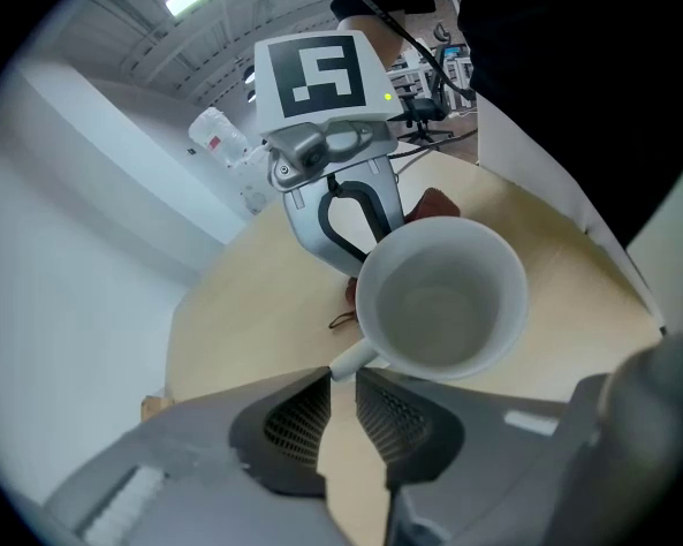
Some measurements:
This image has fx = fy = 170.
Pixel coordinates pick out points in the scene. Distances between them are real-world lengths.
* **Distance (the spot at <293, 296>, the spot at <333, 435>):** 193 mm.
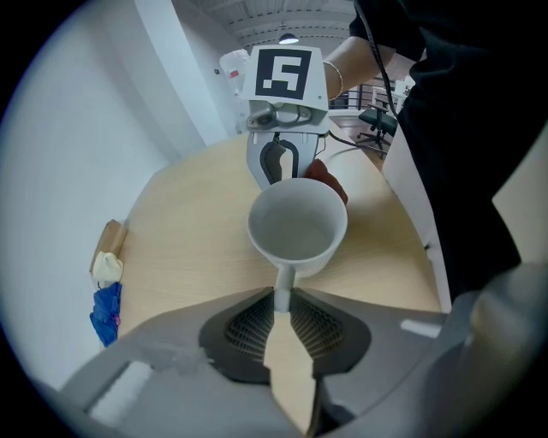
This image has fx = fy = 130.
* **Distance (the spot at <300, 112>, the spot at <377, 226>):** 201 mm.
